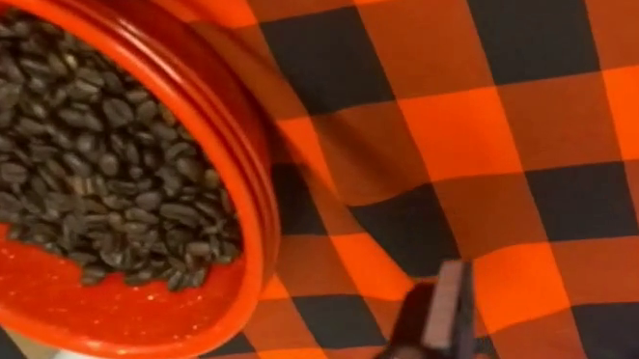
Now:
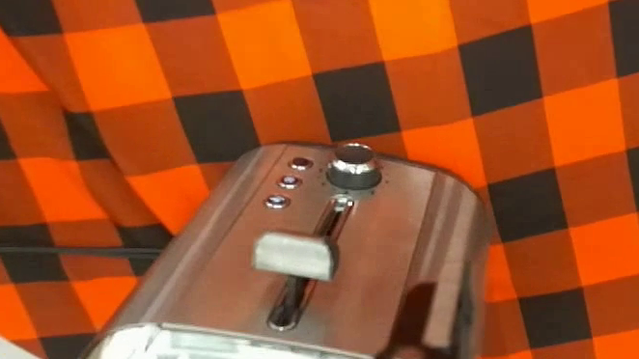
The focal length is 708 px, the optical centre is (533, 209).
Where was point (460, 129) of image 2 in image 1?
out of view
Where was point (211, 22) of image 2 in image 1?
[633, 244]
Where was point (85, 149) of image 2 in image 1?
hidden
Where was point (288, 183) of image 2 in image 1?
out of view
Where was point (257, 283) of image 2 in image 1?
out of view
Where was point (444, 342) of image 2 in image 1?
on the gripper
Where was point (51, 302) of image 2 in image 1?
out of view
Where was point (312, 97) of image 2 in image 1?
out of view
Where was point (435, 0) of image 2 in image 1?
out of view
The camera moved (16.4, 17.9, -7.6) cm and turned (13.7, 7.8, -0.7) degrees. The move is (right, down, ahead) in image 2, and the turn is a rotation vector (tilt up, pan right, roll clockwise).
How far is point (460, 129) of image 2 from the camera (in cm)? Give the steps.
Match in image 1: out of view, so can't triangulate
Depth ≈ 38.1 cm
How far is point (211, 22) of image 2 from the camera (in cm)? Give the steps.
Match in image 1: (633, 244)
Lens distortion: small
With the camera's turn undone = (633, 244) rotated by (-13.7, -7.8, 0.7) degrees = (536, 419)
Shift in y = 419 - 22 = 397 px
Pixels from centre = 419 - 209 = 210 px
Depth = (focal length · move down - pixels from centre · move ahead) / shift = (708 · 17.9 - 210 · (-7.6)) / 397 = (12673.2 - (-1596)) / 397 = 14269.2 / 397 = 35.9 cm
